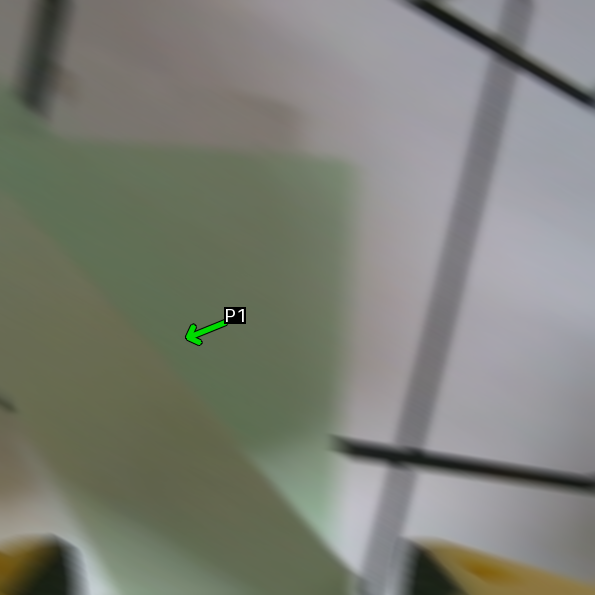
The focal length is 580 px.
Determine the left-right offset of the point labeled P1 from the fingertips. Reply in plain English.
I'd say 1.0 cm left.
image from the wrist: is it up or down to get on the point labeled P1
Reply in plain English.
Move up in the image.
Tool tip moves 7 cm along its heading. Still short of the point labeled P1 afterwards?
Nope.
